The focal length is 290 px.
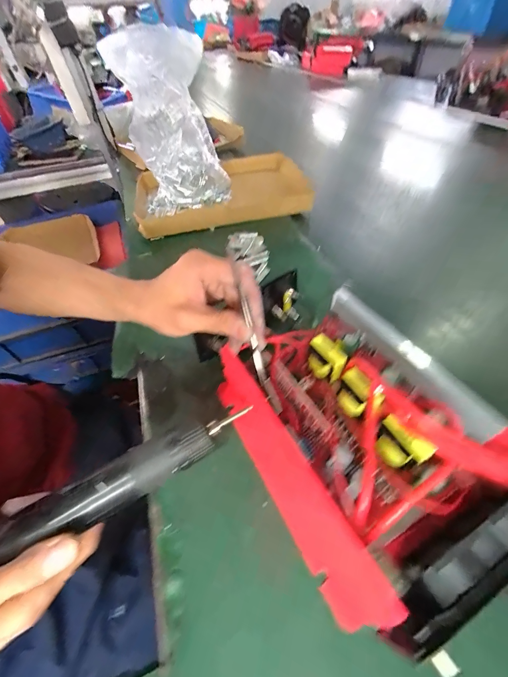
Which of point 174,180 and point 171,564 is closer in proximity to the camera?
point 171,564

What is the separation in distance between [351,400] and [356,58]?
6.444ft

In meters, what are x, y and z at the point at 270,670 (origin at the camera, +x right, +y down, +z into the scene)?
(0.010, 0.194, 0.167)

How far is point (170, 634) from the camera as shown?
0.584 ft

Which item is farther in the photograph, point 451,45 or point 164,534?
point 451,45

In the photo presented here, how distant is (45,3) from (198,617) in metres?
0.954

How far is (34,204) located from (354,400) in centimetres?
152.3

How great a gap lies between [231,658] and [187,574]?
5.1 cm

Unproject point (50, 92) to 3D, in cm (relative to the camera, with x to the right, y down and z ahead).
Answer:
(-55.8, -67.6, 78.5)

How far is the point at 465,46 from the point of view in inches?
72.28

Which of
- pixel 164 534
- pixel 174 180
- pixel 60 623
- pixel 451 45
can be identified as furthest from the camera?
pixel 451 45

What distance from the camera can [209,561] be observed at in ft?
0.666

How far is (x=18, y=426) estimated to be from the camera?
0.998 feet

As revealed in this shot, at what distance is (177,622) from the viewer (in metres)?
0.182

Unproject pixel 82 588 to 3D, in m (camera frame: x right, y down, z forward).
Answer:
(-0.169, 0.246, 0.281)

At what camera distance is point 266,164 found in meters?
0.636

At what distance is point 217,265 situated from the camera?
0.236 m

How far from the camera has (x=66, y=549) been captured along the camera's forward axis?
0.183 m

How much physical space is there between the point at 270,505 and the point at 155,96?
63.6 centimetres

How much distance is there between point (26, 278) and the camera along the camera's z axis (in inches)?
12.71

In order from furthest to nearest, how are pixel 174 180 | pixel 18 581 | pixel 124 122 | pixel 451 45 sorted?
pixel 451 45 > pixel 124 122 > pixel 174 180 > pixel 18 581

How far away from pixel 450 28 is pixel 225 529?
287.7cm
